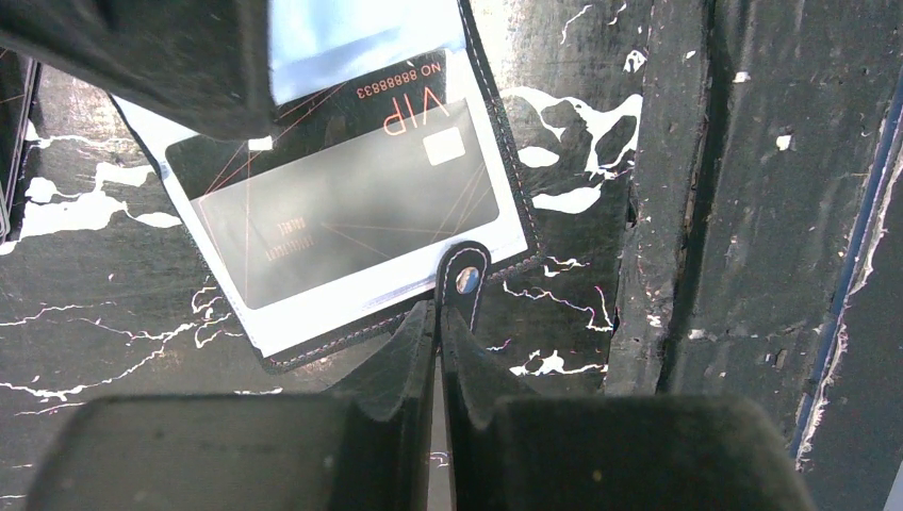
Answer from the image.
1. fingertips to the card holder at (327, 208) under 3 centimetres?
Nope
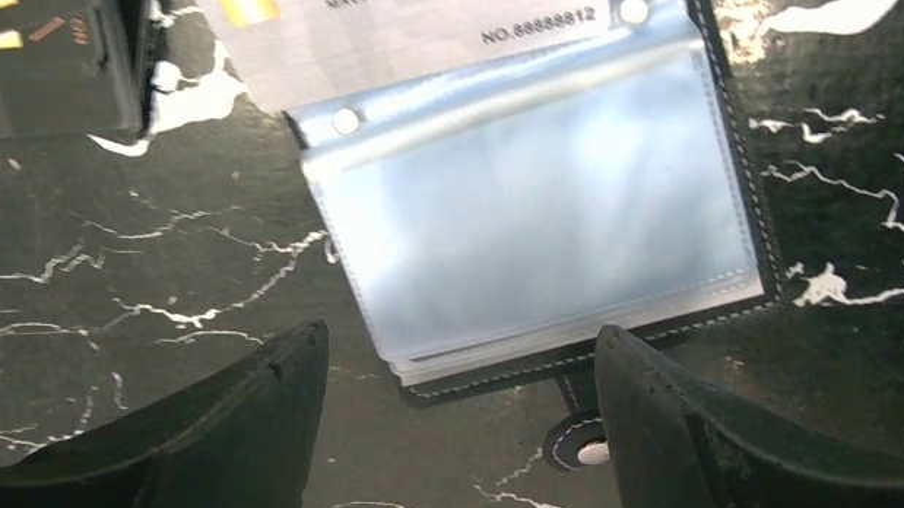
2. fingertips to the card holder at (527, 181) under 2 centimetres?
Nope
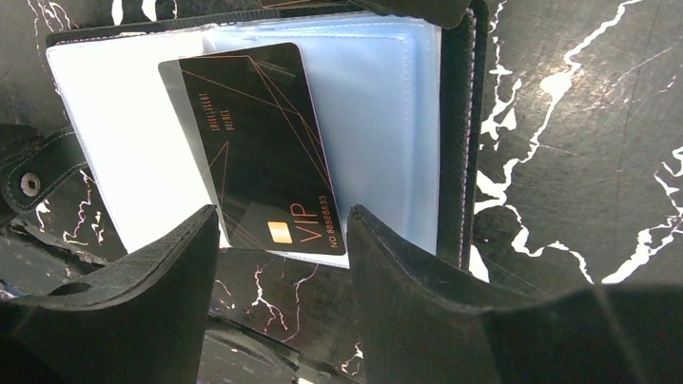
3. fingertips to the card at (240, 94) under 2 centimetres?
Nope
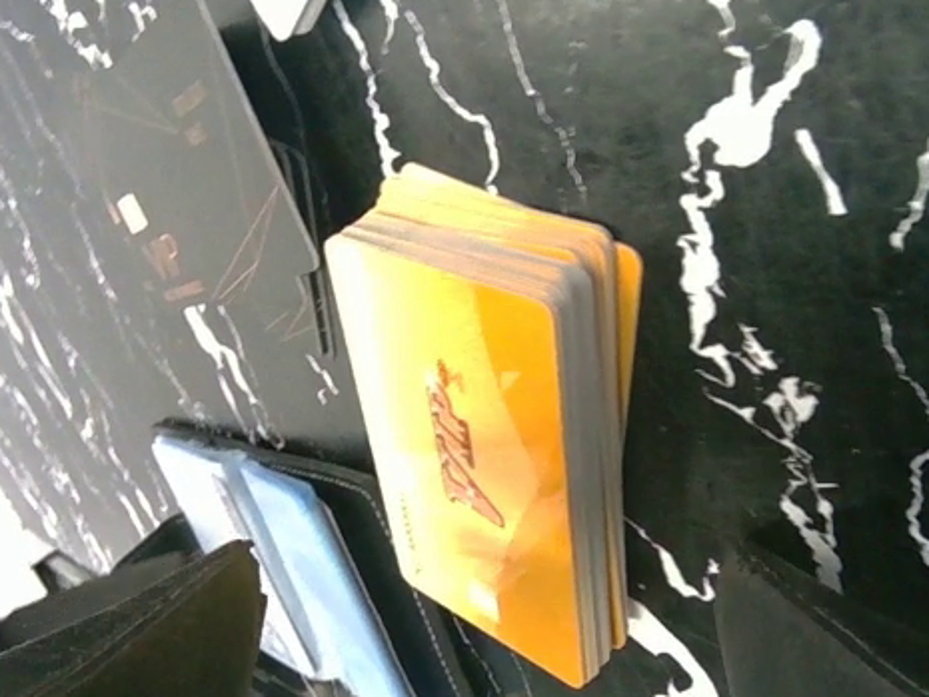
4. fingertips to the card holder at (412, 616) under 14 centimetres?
Yep
